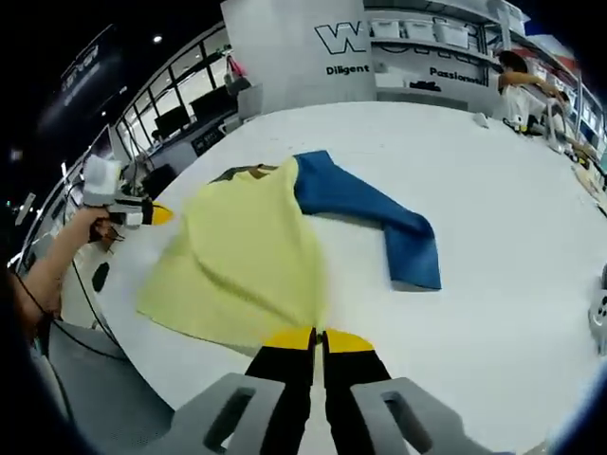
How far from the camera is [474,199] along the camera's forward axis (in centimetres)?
25.3

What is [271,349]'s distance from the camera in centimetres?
8.1

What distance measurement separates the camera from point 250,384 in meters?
0.056

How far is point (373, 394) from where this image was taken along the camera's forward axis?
2.09 inches
